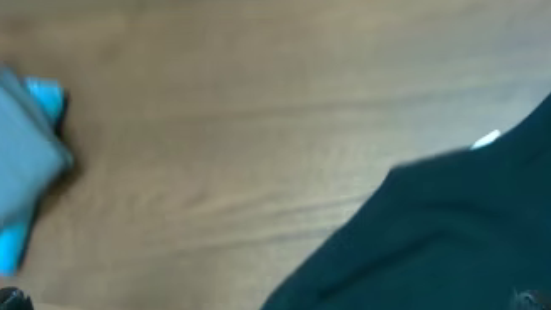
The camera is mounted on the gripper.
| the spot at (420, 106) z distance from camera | 51.0cm. |
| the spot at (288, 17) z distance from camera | 60.0cm. |
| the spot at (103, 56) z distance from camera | 69.1cm. |
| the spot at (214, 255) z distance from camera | 54.3cm. |
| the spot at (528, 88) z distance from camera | 47.7cm. |
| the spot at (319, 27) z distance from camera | 58.0cm. |
